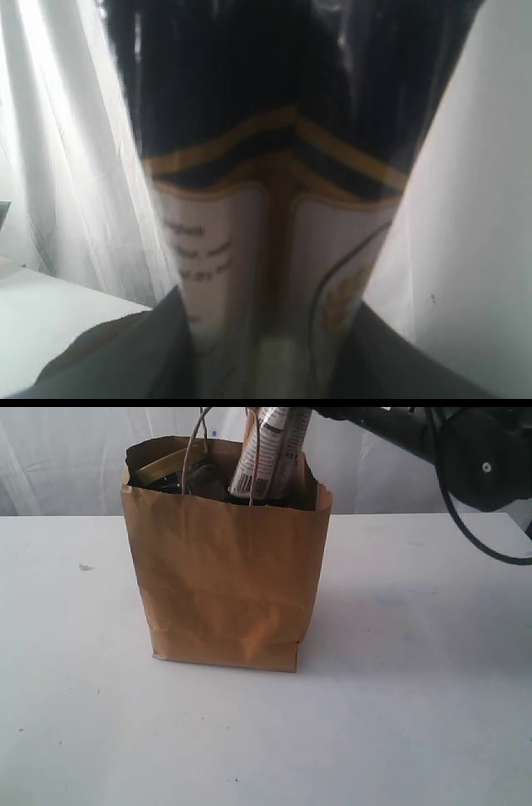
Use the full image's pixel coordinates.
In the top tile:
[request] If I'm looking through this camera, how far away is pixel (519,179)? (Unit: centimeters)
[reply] 44.7 cm.
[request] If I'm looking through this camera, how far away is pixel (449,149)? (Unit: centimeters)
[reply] 47.7 cm.
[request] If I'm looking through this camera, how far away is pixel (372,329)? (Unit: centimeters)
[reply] 8.2 cm.
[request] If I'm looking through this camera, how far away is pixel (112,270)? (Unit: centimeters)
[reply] 100.0 cm.
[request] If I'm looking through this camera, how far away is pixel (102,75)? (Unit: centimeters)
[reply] 78.5 cm.
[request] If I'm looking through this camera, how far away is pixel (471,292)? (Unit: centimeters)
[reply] 51.9 cm.
